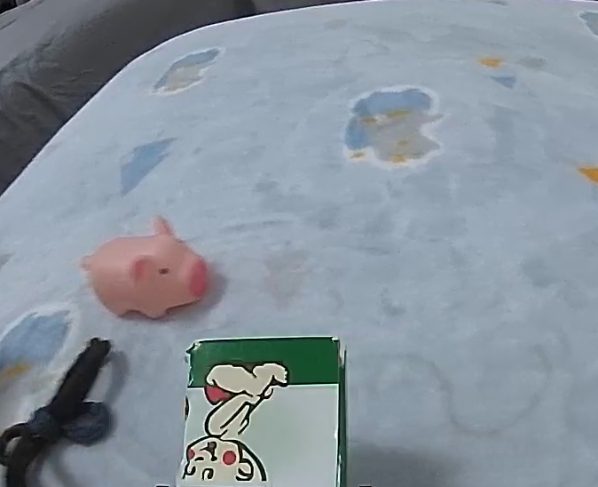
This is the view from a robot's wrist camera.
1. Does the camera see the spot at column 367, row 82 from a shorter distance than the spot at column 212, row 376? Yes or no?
No.
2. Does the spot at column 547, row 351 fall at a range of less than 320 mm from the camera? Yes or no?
Yes.
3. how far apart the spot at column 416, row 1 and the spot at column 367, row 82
181 mm.
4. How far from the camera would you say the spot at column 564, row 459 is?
133 mm.
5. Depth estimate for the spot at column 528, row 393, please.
152 mm.
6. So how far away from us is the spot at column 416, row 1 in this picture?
452 mm.
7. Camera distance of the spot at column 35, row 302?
245 mm.
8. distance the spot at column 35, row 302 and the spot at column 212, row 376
169 mm.
